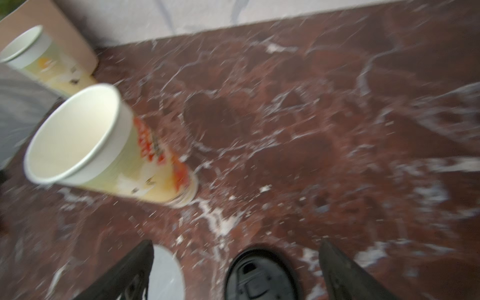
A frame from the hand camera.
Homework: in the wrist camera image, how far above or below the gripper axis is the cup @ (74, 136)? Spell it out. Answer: Three centimetres up.
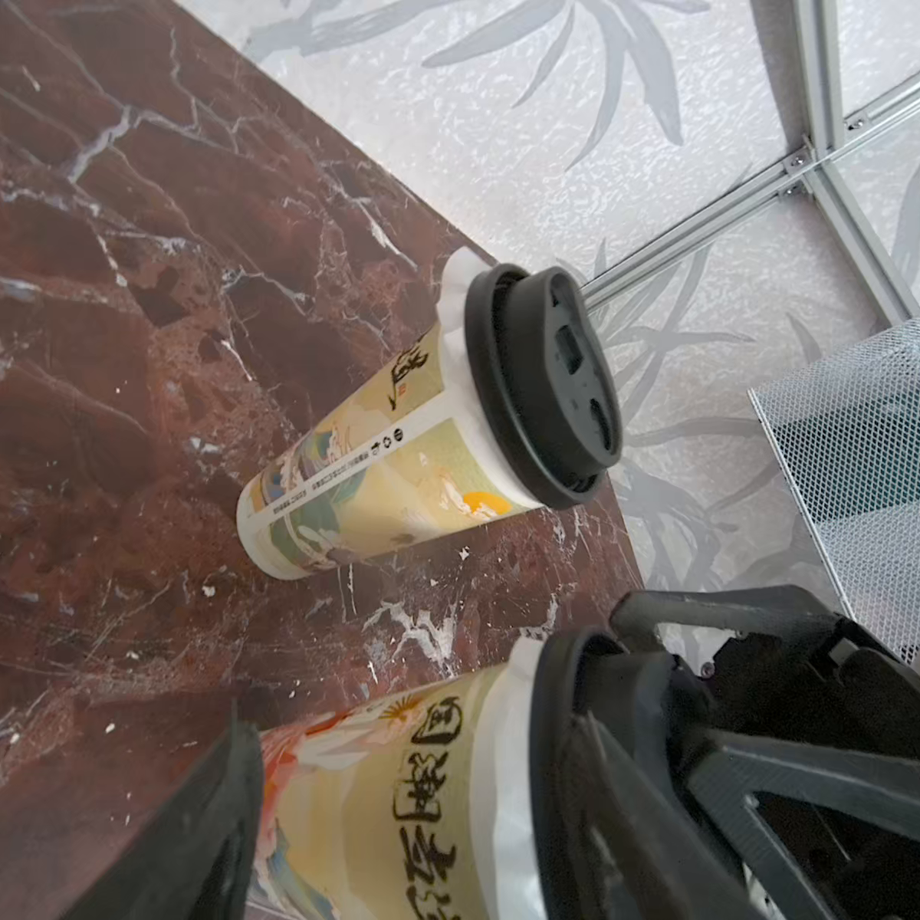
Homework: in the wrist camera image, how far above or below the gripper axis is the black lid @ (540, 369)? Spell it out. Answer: Four centimetres up.
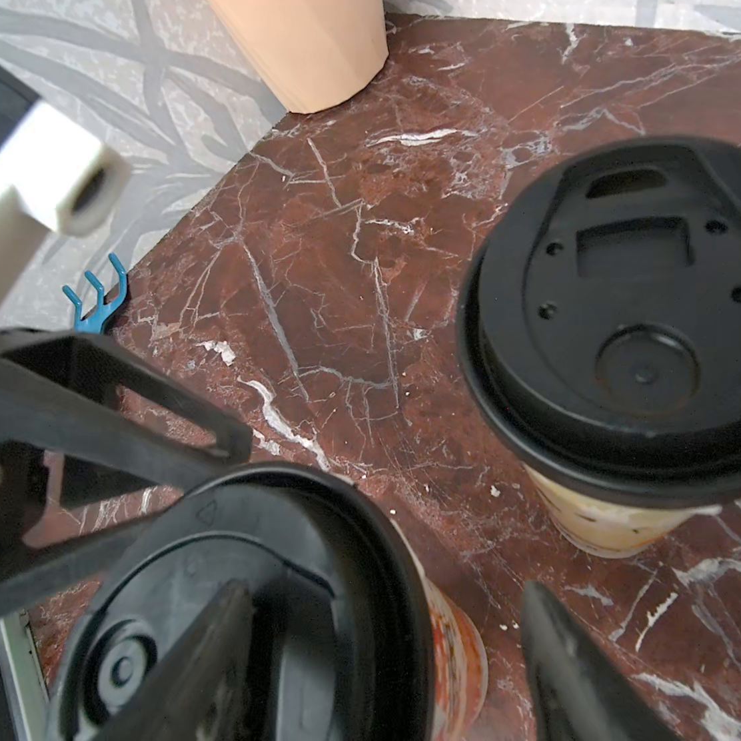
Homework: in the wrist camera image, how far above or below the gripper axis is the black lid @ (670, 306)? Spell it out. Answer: Five centimetres up.
